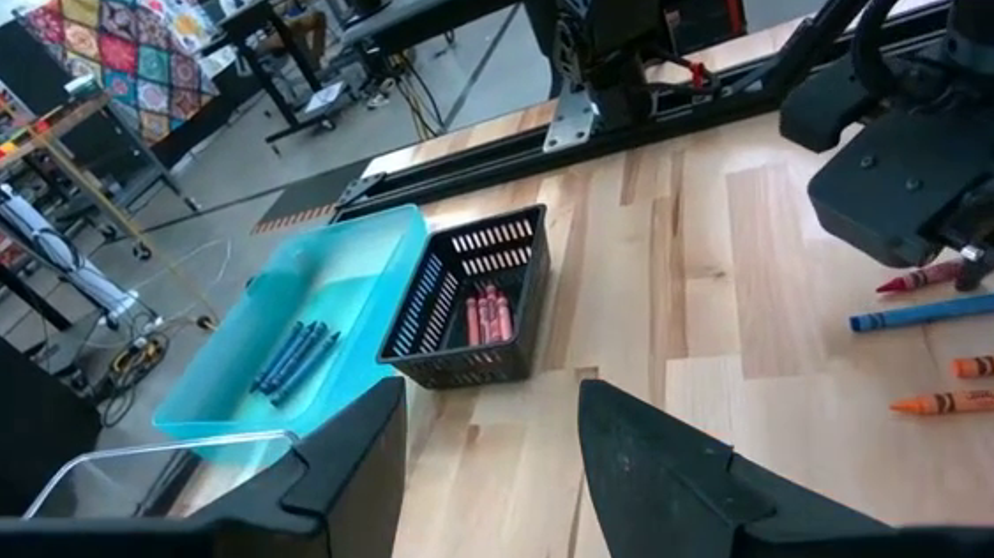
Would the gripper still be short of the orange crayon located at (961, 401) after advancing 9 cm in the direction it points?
Yes
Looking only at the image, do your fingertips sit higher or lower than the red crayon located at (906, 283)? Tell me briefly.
In the image, the fingertips appear lower than the red crayon located at (906, 283).
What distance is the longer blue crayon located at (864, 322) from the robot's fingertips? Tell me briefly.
About 30.3 cm from the longer blue crayon located at (864, 322).
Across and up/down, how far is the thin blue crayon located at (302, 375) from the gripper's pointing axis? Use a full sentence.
Move the gripper 14.2 cm to the left and 18.9 cm down.
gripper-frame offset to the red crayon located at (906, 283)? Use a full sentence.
Go 25.2 cm to the right, 4.3 cm down and 21.0 cm forward.
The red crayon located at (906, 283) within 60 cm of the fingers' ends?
Yes
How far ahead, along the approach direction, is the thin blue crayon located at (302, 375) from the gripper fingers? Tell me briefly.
Around 38.2 cm to go.
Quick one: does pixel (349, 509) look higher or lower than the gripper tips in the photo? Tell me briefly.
Pixel (349, 509) is lower in the photo.
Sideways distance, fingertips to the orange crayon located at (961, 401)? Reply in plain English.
23.2 cm to the right to line up with the orange crayon located at (961, 401).
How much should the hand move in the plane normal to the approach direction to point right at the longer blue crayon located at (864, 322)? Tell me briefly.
Go 22.3 cm to the right and 6.1 cm down.
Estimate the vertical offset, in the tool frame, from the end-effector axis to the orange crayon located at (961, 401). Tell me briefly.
It's 7.8 cm down.
